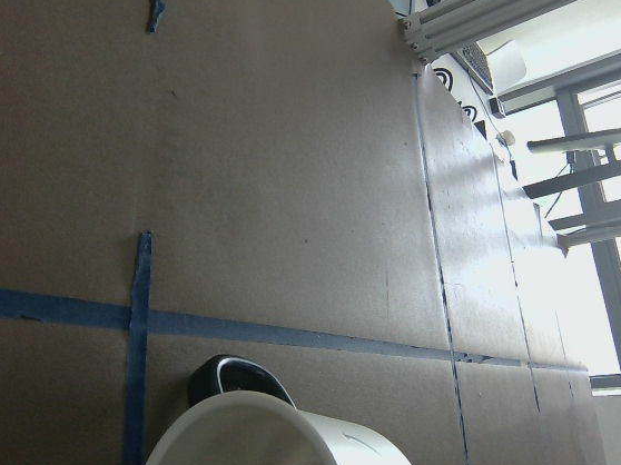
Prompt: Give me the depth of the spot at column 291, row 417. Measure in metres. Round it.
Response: approximately 0.18 meters

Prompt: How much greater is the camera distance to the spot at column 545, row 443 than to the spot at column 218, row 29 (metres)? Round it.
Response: approximately 0.50 meters

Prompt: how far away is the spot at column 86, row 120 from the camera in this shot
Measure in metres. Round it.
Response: approximately 0.22 meters

